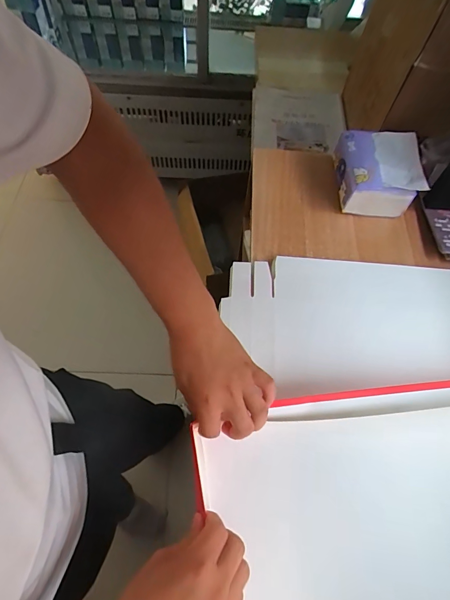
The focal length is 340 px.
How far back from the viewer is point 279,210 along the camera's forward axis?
56.3 centimetres

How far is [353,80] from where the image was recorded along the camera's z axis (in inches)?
35.23

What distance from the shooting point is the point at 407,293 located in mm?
475

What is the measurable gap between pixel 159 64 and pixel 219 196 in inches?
27.71

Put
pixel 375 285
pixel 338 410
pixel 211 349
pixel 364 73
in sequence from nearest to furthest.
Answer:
pixel 211 349 → pixel 338 410 → pixel 375 285 → pixel 364 73

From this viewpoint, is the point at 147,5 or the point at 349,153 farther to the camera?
the point at 147,5

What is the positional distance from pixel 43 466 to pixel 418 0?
2.903 feet

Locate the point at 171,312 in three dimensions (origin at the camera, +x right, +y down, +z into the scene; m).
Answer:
(-0.049, 0.011, 0.316)

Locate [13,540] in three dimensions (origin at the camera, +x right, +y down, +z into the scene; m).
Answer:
(-0.141, 0.161, 0.229)

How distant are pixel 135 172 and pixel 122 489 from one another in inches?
36.14

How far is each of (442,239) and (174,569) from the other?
1.779 ft

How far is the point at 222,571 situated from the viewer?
0.906 feet

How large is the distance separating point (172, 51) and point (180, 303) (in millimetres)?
1541

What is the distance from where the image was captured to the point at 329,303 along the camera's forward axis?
0.465m

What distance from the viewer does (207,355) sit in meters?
0.324

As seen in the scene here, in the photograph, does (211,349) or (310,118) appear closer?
(211,349)

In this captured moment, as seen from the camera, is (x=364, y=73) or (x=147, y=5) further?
(x=147, y=5)

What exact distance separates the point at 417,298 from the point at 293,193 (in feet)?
0.834

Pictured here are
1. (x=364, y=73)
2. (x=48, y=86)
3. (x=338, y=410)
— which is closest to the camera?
(x=48, y=86)

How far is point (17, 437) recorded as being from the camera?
24.4cm

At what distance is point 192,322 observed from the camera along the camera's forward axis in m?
0.317

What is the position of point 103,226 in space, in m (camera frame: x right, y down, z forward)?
(-0.098, -0.060, 0.279)

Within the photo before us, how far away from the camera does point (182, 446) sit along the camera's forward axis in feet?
3.635
